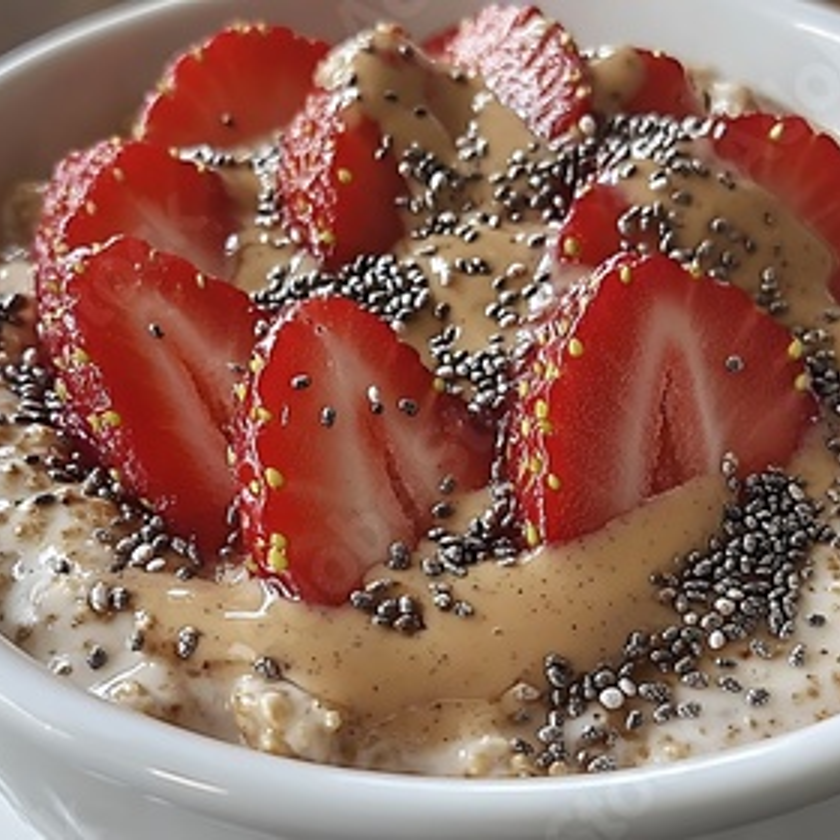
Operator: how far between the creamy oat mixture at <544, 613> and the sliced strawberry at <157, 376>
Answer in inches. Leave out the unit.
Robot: 1.9
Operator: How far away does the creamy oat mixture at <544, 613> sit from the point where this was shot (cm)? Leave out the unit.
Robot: 26.2
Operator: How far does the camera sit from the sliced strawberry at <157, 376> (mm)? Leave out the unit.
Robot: 282
